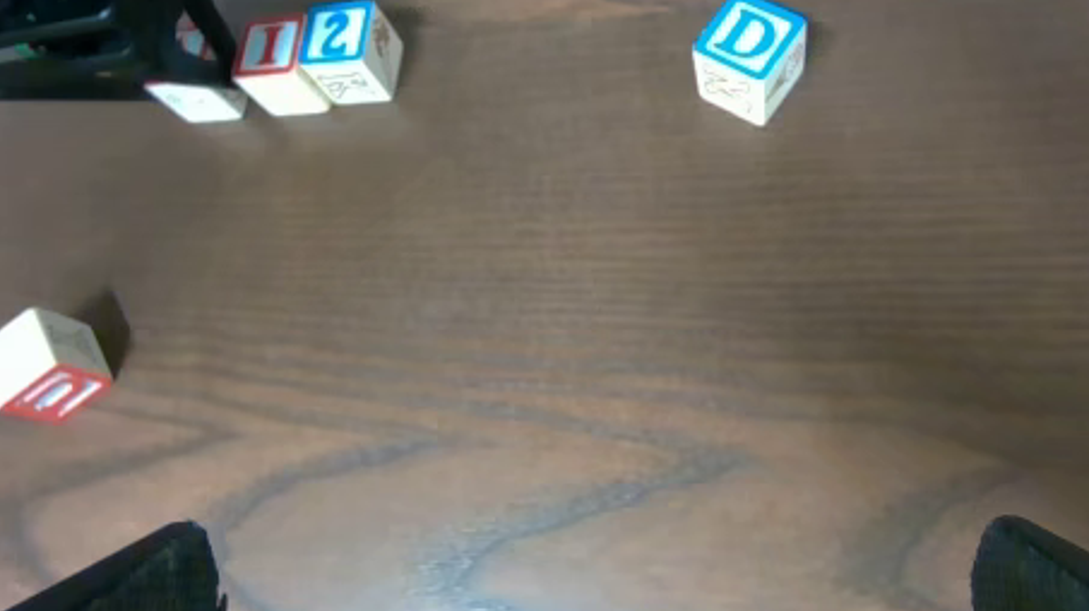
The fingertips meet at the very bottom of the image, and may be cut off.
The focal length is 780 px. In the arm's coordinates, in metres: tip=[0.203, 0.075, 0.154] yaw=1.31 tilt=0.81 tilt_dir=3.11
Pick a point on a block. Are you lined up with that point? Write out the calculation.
Block: at (748, 49)
Spot straight below the gripper: (704, 587)
Error right in the picture ≈ 0.026 m
Error up in the picture ≈ 0.176 m
Picture right, in the arm's axes = (cos(yaw), sin(yaw)) = (cos(1.31), sin(1.31)) = (0.258, 0.966)
Picture up, in the arm's axes = (-sin(yaw), cos(yaw)) = (-0.966, 0.258)
Move = error right * picture right + error up * picture up = 0.026 * (0.258, 0.966) + 0.176 * (-0.966, 0.258) = (-0.163, 0.071) m
New position = tip + move = (0.203, 0.075) + (-0.163, 0.071) = (0.040, 0.146) m
Distance to move = sqrt((-0.163)^2 + 0.071^2) = 0.178 m
Lined up (within 0.02 m)? 0.178 >= 0.02, so no
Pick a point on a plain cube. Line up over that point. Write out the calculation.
Plain cube: at (268, 75)
Spot straight below the gripper: (704, 587)
Error right in the picture ≈ -0.164 m
Error up in the picture ≈ 0.191 m
Picture right, in the arm's axes = (cos(yaw), sin(yaw)) = (cos(1.31), sin(1.31)) = (0.258, 0.966)
Picture up, in the arm's axes = (-sin(yaw), cos(yaw)) = (-0.966, 0.258)
Move = error right * picture right + error up * picture up = -0.164 * (0.258, 0.966) + 0.191 * (-0.966, 0.258) = (-0.227, -0.109) m
New position = tip + move = (0.203, 0.075) + (-0.227, -0.109) = (-0.024, -0.034) m
Distance to move = sqrt((-0.227)^2 + (-0.109)^2) = 0.252 m
Lined up to begin with (within 0.02 m)? 0.252 >= 0.02, so no
